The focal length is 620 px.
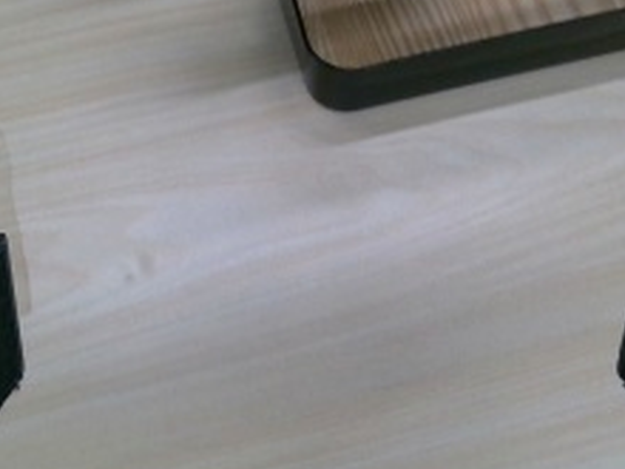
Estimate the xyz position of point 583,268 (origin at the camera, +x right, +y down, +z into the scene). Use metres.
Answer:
(0.105, 0.013, 0.244)

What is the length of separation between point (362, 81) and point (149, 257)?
4.32 inches

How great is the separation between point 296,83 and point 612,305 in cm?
15.6

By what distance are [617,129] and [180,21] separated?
0.198m

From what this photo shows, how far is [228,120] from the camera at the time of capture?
0.873 ft

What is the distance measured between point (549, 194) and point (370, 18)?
0.108m

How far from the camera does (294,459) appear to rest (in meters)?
0.216

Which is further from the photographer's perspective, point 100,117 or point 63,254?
point 100,117

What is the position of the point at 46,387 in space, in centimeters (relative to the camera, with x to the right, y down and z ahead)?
(-10.0, 5.7, 22.3)

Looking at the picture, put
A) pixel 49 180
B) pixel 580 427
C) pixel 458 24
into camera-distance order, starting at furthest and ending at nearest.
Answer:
pixel 458 24, pixel 49 180, pixel 580 427

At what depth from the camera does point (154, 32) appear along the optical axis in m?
0.283

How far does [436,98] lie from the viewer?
0.891 feet

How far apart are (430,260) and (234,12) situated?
146mm

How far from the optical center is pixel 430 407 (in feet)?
0.735

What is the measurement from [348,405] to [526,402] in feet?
0.212

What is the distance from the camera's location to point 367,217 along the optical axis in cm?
25.1

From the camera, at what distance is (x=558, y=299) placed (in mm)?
240

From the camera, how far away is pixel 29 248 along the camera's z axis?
0.243m

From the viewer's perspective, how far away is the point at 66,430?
0.218 meters

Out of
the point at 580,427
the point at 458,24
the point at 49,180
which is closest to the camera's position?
the point at 580,427

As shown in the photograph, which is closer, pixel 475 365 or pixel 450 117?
pixel 475 365

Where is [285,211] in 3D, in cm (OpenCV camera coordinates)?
(-1.1, -0.9, 25.1)

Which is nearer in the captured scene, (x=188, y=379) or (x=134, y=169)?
(x=188, y=379)
